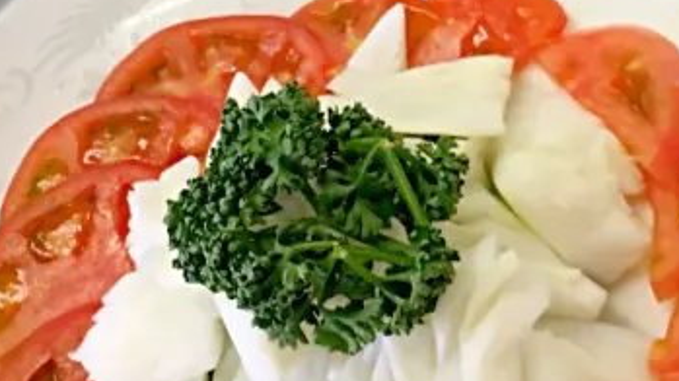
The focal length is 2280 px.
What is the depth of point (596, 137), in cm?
51.9
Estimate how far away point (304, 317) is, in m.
0.48
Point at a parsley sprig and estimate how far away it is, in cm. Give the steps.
Location: (320, 222)
Endpoints: (179, 195), (456, 253)
Apparent size = √((456 - 179)² + (253 - 195)²) = 283 px
Actual size ≈ 6.0 cm
Depth = focal length · actual size / apparent size = 2280 · 6.0 / 283 = 48.3 cm
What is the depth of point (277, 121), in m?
0.49
